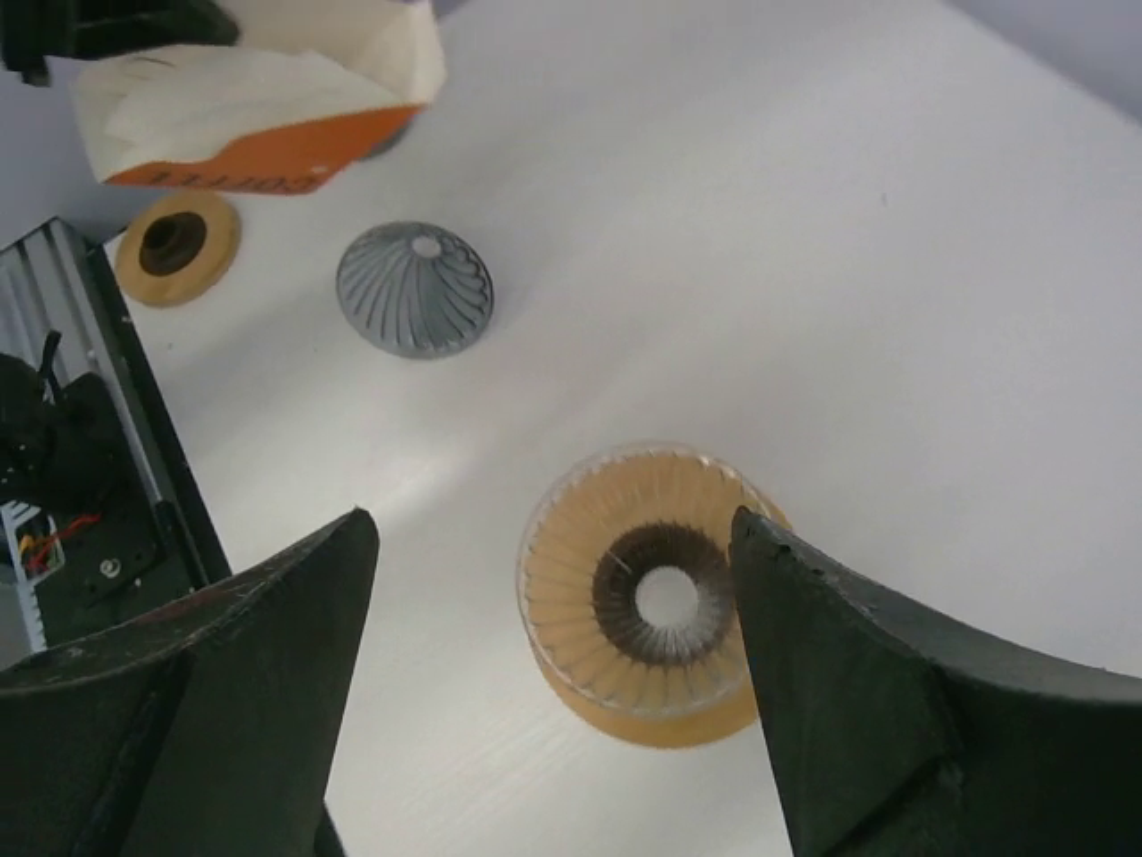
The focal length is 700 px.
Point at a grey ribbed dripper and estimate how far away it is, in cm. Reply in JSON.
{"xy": [414, 286], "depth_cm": 49.9}
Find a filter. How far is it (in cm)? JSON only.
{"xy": [625, 581], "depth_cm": 29.7}
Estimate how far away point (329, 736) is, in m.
0.117
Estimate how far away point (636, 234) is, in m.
0.532
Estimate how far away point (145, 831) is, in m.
0.067
